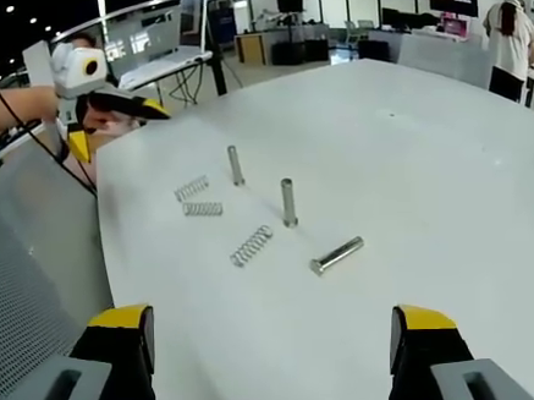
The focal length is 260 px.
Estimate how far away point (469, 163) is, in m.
0.329
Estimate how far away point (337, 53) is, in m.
4.401
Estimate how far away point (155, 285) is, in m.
0.245
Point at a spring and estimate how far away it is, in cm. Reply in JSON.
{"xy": [257, 241], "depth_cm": 27.6}
